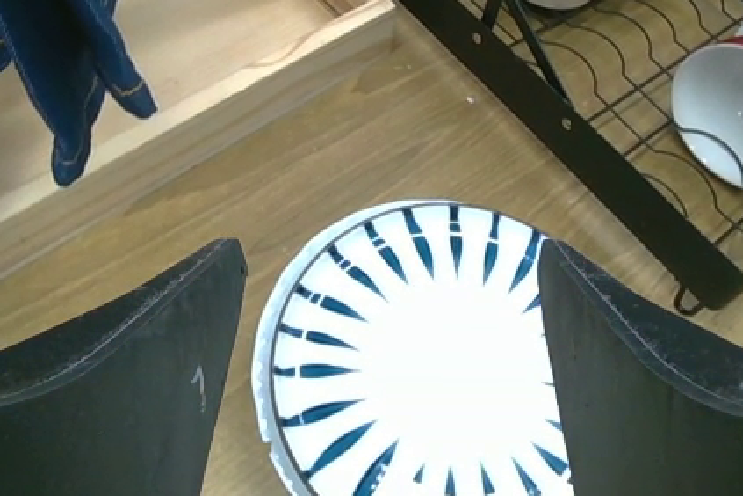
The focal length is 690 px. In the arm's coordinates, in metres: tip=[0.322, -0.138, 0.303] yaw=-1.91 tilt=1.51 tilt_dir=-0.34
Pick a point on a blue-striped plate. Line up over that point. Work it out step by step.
Blue-striped plate: at (408, 412)
Spot straight below the gripper: (348, 489)
Gap right in the picture: about 0.029 m
Gap up in the picture: about 0.040 m
Picture right, in the arm's axes = (cos(yaw), sin(yaw)) = (cos(-1.91), sin(-1.91)) = (-0.333, -0.943)
Picture up, in the arm's axes = (-sin(yaw), cos(yaw)) = (0.943, -0.333)
Move = gap right * picture right + gap up * picture up = 0.029 * (-0.333, -0.943) + 0.040 * (0.943, -0.333) = (0.028, -0.041) m
Target = tip + move = (0.322, -0.138) + (0.028, -0.041) = (0.350, -0.179) m
Distance to move = sqrt(0.028^2 + (-0.041)^2) = 0.050 m
Lined up before moving (within 0.02 m)? 0.050 >= 0.02, so no
